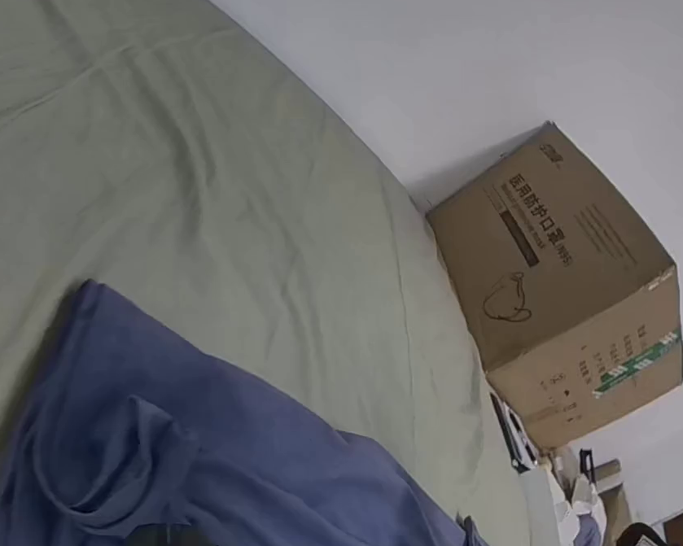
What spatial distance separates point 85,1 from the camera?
17.24 inches

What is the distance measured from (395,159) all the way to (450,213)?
22.8cm

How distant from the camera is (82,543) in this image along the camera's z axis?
13.8cm

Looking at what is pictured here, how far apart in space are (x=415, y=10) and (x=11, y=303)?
3.816 ft

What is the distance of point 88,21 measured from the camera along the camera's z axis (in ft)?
1.353

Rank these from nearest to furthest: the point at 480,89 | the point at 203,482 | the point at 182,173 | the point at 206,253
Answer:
1. the point at 203,482
2. the point at 206,253
3. the point at 182,173
4. the point at 480,89

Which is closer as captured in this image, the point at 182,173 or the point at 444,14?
the point at 182,173

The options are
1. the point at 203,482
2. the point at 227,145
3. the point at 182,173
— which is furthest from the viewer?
the point at 227,145

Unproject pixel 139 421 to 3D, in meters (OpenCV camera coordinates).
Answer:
(-0.086, 0.065, 0.181)

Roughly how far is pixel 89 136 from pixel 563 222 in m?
1.091

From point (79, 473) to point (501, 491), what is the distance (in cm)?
73.7

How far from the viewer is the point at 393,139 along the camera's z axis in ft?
4.220

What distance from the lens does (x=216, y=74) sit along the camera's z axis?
61.5 cm

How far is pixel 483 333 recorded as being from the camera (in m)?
1.074

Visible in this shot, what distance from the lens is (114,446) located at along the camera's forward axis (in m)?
0.169

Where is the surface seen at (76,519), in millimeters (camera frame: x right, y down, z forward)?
(-96, 96, 139)

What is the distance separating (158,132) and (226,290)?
167mm

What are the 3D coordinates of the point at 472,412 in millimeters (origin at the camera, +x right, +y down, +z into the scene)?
(227, 218, 743)

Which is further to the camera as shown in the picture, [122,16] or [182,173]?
[122,16]

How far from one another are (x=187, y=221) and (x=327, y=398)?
18.1 cm

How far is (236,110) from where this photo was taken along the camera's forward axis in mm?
582

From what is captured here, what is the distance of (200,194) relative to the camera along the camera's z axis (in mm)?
380

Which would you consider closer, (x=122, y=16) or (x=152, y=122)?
(x=152, y=122)
